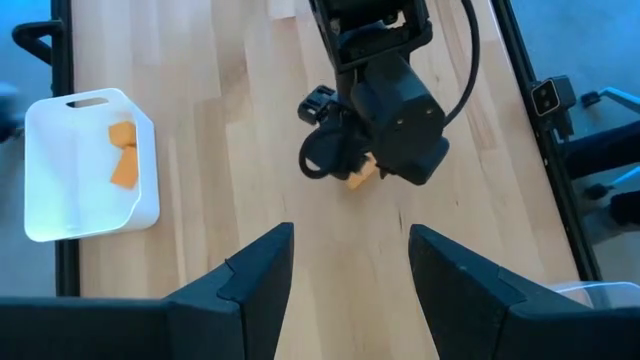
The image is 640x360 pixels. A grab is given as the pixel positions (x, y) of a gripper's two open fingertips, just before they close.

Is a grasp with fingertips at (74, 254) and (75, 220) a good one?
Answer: Yes

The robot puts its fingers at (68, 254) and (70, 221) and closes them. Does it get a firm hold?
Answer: Yes

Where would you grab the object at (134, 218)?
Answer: [[109, 156], [162, 136]]

